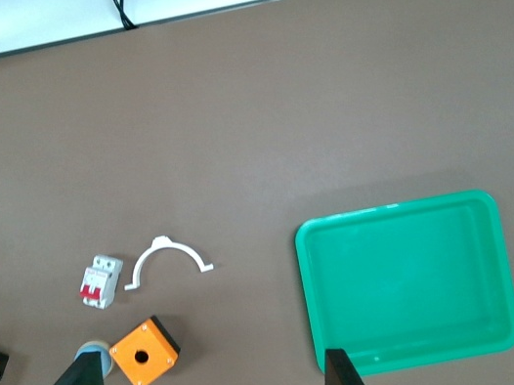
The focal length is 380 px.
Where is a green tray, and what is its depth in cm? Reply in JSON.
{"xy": [408, 288], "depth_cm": 62.9}
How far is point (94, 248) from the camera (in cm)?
64.7
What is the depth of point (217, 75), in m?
0.645
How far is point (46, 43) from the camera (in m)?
0.653
